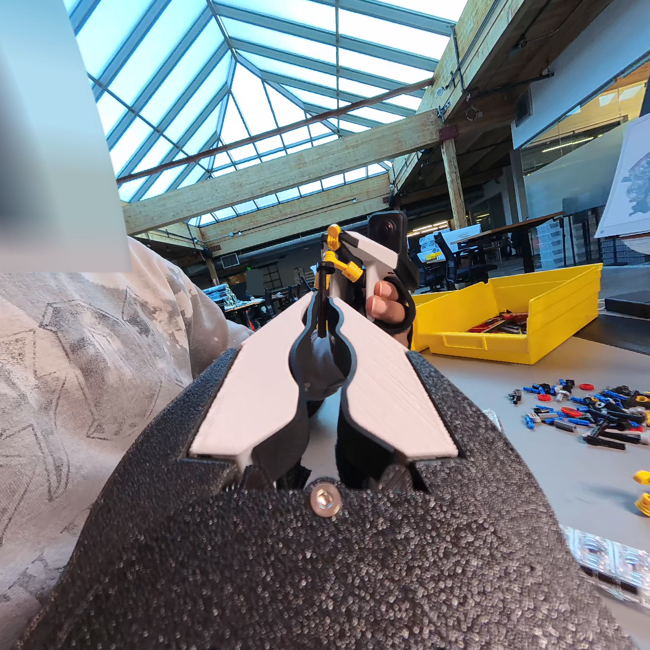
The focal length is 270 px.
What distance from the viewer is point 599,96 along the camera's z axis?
372.1 cm

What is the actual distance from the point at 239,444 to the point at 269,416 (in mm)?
10

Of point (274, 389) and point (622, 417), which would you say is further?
point (622, 417)

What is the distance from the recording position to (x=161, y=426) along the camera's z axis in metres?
0.070

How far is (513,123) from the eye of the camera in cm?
498.3

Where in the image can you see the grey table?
(492, 404)

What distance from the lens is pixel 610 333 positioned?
17.65 inches

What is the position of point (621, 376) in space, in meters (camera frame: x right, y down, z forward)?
(0.358, 0.063, 0.329)

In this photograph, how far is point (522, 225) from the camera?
2.820 meters

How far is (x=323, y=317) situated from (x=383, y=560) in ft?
0.323

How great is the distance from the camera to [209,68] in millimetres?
4936

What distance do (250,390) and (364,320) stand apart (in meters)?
0.054

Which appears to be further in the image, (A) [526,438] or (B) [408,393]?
(A) [526,438]

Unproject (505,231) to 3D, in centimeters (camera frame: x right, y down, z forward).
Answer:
(196.2, -102.1, 296.2)

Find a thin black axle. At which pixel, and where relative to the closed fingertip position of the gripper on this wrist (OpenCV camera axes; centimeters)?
[321,311], offset (-0.2, 0.8, -2.0)

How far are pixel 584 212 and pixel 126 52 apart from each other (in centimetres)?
732.7

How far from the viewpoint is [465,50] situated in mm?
3839

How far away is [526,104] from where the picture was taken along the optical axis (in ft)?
15.074
